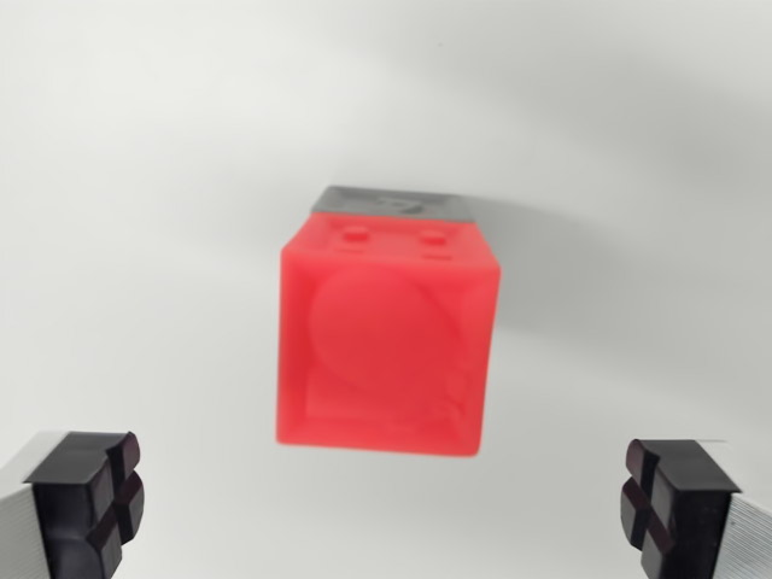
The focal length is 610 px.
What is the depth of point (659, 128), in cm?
24.3
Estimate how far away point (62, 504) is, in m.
0.089
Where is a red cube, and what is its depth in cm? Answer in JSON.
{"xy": [390, 272], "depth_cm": 15.1}
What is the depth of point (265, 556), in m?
0.302
